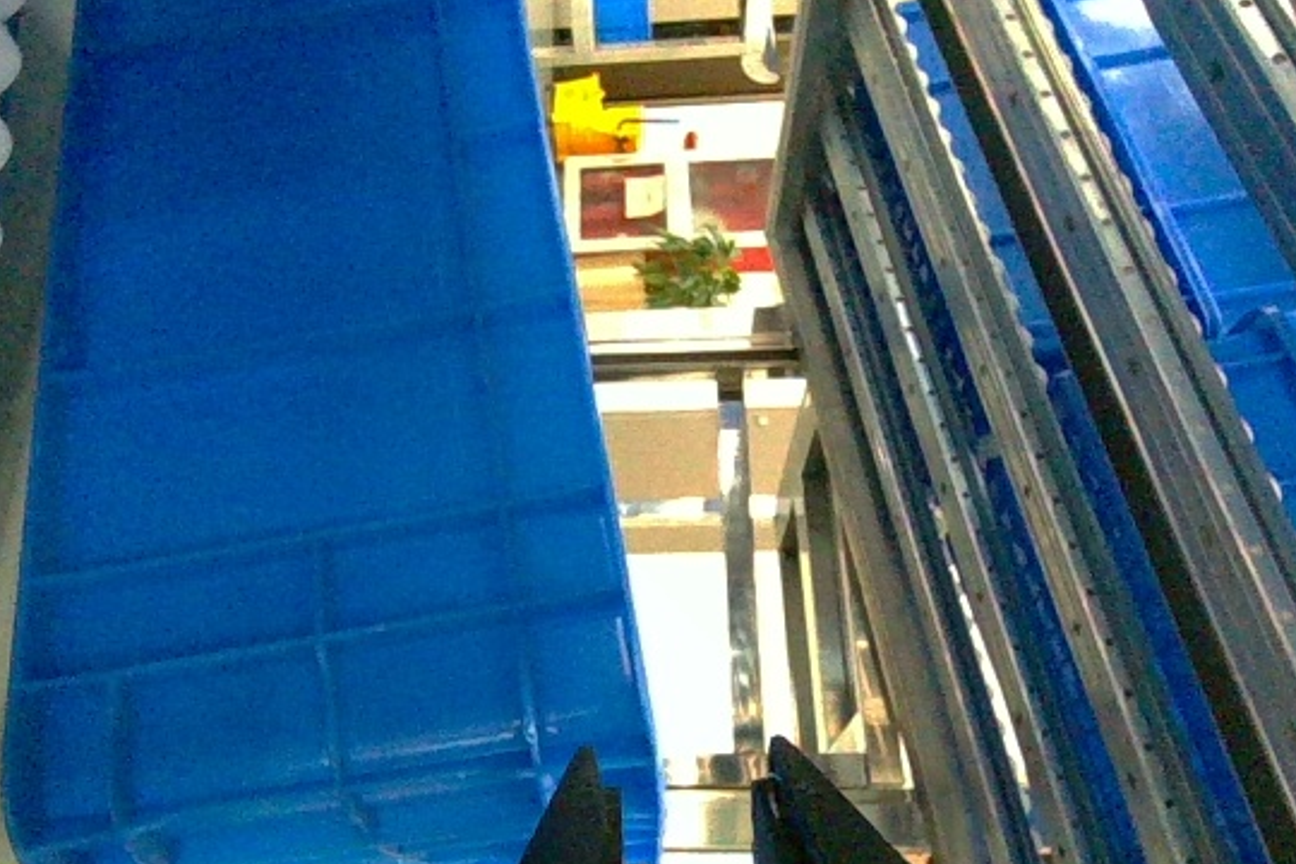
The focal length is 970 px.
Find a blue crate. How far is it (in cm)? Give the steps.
Pixel: (327, 440)
Opposite edges: (34, 439), (601, 439)
Size in pixels = 601 - 34 = 567 px
Real size ~ 15.1 cm
Distance = focal length * real size / size in pixels = 970 * 15.1 / 567 = 25.8 cm
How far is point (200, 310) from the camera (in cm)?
27.4
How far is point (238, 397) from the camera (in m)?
0.26
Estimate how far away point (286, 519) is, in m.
0.25
